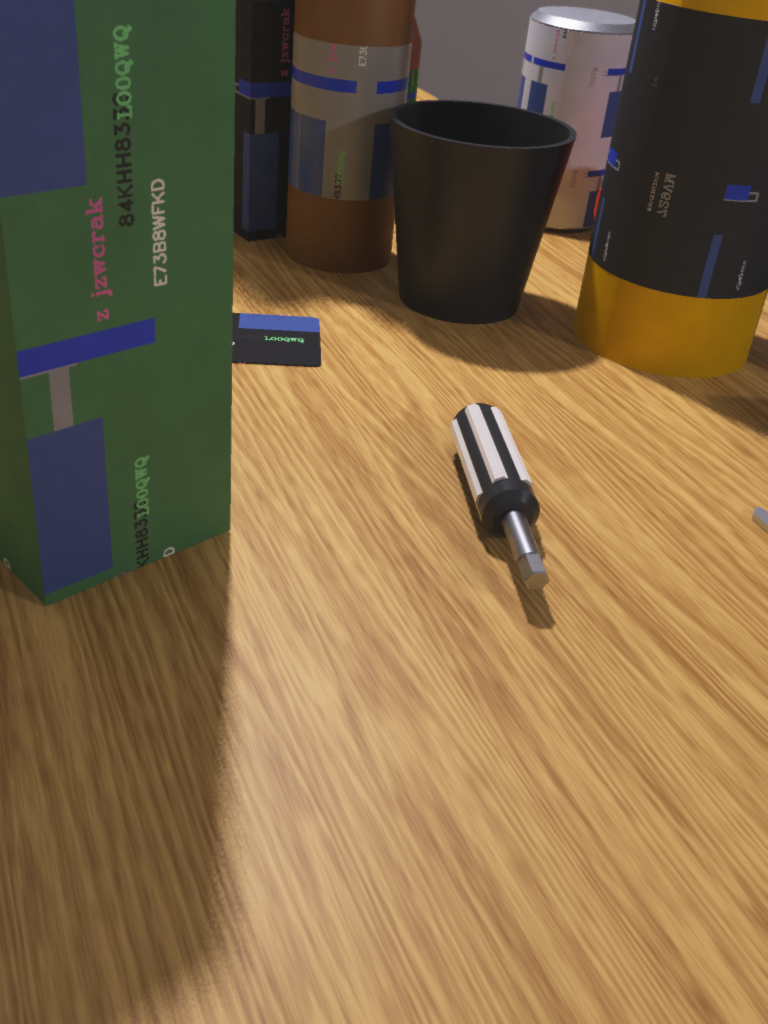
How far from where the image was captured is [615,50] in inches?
23.49

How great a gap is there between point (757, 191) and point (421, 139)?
0.489ft

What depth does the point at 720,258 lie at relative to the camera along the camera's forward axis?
461 mm

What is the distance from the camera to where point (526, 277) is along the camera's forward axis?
0.526 meters

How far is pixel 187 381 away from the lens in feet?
1.022

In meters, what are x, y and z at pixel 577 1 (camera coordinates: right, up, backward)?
(0.573, 1.512, -3.074)

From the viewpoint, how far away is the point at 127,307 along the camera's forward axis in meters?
0.284

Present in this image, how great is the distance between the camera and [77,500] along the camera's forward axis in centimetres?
30.3

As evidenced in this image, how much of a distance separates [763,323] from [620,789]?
0.364m

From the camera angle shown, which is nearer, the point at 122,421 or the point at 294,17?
the point at 122,421

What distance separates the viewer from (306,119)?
0.528m

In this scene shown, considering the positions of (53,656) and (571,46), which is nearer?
(53,656)

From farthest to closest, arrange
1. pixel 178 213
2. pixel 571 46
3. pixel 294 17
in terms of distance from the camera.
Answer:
pixel 571 46 > pixel 294 17 > pixel 178 213

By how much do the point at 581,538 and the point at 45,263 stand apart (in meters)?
0.204

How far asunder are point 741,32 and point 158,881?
1.240 ft

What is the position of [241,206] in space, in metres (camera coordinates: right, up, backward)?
(-0.081, 0.173, -0.588)

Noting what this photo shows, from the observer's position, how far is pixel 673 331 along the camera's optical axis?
481mm
